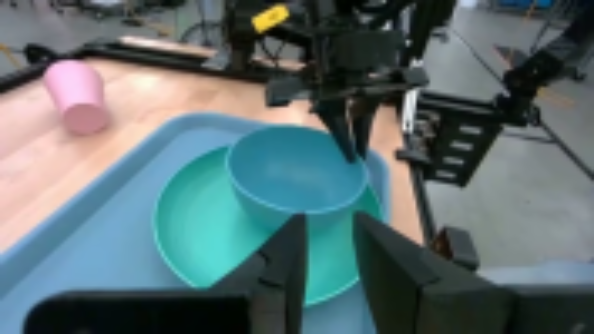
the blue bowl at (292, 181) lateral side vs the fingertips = left
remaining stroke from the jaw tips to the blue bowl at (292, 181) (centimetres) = 27.1
